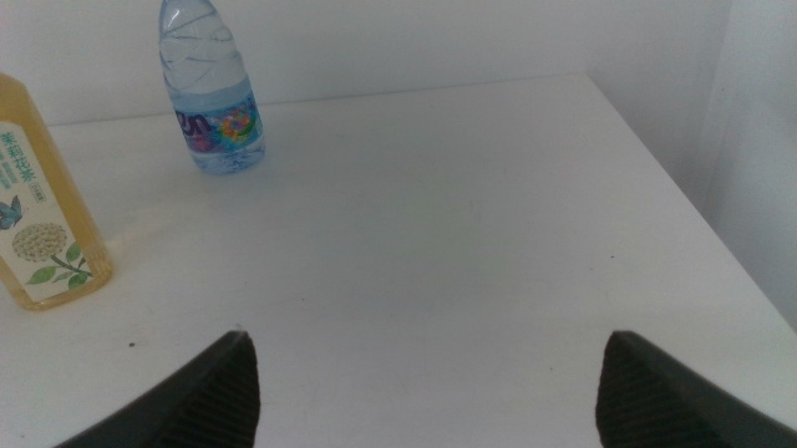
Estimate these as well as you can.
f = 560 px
Q1. Which way should the end effector shift to line up with the tea bottle seen at column 36, row 213, left or right?
A1. left

Q2. Tell me how far into the scene the tea bottle seen at column 36, row 213 sits, measured from the camera. Give it in m. Roughly is fine. Digits only.
A2. 0.34

